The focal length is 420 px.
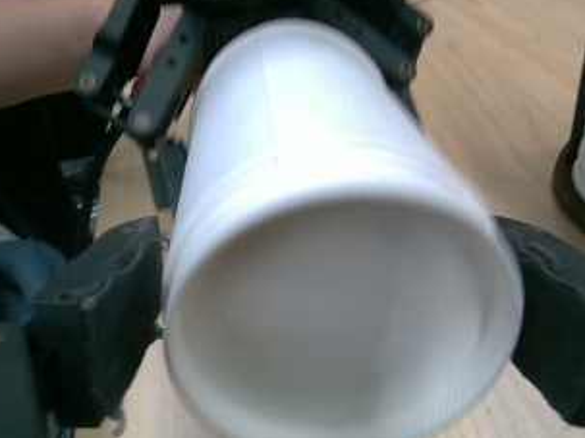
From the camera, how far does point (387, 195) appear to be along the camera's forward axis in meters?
0.06

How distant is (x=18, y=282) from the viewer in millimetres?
304

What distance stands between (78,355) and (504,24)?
439mm

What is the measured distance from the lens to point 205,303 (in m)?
0.07

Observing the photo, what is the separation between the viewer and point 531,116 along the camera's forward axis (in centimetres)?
30.5

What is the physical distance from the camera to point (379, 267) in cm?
7.1

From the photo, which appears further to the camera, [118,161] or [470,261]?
[118,161]

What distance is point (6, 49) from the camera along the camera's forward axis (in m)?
0.27

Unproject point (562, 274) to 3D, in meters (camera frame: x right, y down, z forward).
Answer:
(0.046, 0.010, 0.072)

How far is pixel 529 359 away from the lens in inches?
3.14

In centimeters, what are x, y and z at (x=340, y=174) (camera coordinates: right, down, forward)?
(0.7, -0.7, 6.3)

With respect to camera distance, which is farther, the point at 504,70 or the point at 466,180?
the point at 504,70

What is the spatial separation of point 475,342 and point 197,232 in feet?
0.18

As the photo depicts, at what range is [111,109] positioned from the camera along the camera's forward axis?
14.4cm

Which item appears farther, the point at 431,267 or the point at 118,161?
the point at 118,161

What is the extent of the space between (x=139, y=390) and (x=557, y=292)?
9.47 inches

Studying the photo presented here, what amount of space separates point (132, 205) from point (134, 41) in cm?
23.1

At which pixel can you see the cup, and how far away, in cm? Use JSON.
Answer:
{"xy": [331, 276], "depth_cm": 7.2}
